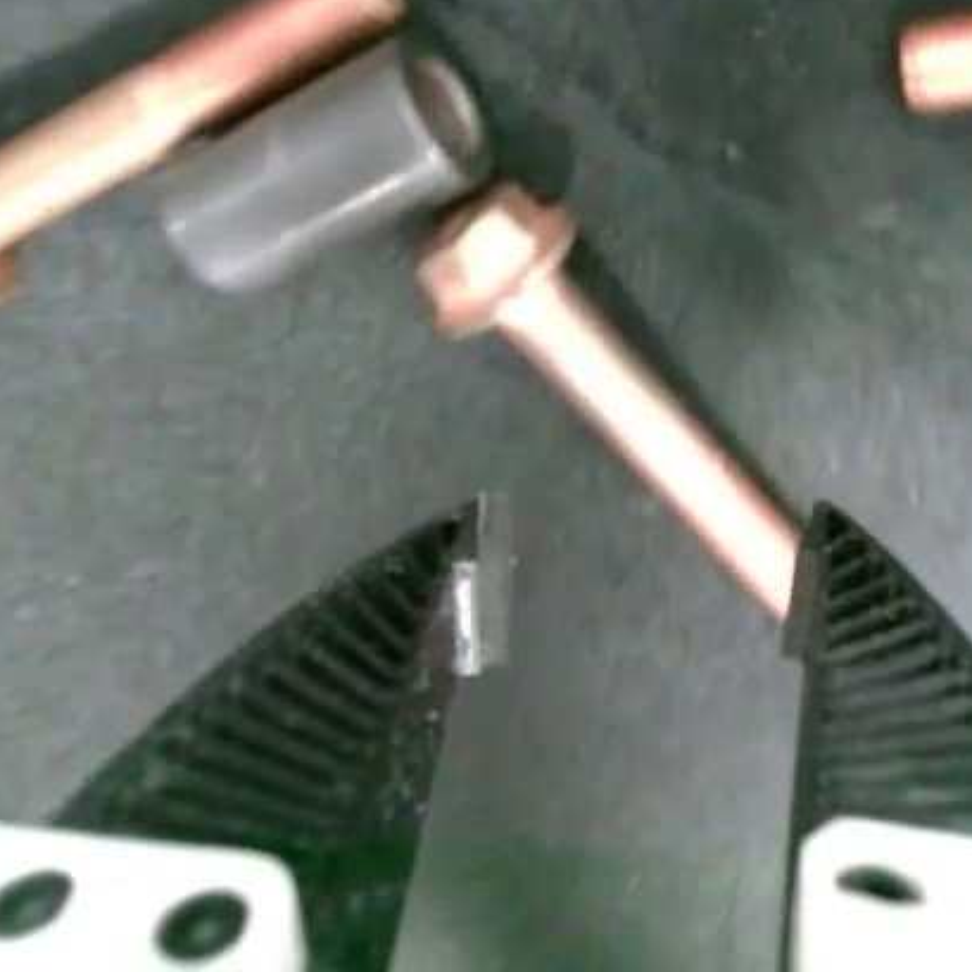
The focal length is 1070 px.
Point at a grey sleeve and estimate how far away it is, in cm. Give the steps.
Position in the image: (319, 172)
Edge pixels: (168, 244), (471, 92)
Size in pixels = sqrt((471 - 168)^2 + (244 - 92)^2) = 339 px
Actual size: about 3.9 cm
Distance = focal length * actual size / size in pixels = 1070 * 3.9 / 339 = 12.3 cm
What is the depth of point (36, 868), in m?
0.073
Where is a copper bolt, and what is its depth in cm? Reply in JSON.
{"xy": [609, 390], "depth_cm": 13.1}
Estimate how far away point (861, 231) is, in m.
0.124
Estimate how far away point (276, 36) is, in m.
0.118
